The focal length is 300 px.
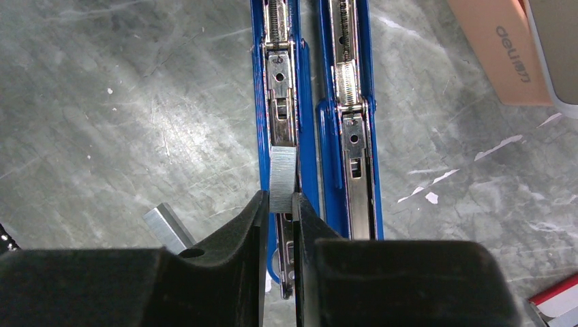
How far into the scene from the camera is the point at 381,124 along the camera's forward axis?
0.177 metres

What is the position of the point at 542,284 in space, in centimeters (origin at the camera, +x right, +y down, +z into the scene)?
(16.6, 8.2, 19.5)

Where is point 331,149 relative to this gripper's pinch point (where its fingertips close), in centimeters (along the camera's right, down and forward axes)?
(2.6, -2.5, 1.0)

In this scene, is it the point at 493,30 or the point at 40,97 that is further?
the point at 40,97

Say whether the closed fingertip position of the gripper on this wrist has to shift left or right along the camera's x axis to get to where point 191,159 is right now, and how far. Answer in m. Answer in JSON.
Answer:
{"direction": "left", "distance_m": 0.058}

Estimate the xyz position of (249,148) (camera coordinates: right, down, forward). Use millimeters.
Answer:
(-28, -9, 182)

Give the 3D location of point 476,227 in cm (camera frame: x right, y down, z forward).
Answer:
(11.7, 4.2, 18.8)

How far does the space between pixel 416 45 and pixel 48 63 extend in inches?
8.51

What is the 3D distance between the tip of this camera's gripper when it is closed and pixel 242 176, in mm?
46

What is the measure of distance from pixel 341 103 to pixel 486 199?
116mm

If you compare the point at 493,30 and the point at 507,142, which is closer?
the point at 493,30

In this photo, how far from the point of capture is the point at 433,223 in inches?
7.41

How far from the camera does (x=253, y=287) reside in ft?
0.272

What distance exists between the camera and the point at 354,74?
148 millimetres

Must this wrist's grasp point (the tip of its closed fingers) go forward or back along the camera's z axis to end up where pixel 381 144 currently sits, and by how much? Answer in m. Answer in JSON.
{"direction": "forward", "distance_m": 0.030}

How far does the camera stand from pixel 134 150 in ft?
0.602

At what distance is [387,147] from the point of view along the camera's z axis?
0.179 meters

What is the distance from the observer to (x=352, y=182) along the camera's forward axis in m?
0.154

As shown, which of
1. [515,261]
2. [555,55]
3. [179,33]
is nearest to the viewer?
[555,55]

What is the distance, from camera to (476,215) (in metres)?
0.187

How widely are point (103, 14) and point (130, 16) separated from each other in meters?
0.016

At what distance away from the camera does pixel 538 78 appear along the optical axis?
0.444 feet

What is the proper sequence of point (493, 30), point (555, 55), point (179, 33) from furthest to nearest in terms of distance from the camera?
point (179, 33) > point (493, 30) > point (555, 55)

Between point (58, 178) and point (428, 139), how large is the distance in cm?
23.5

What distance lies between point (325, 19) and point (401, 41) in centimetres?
4.7

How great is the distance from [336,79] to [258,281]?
10.4 centimetres
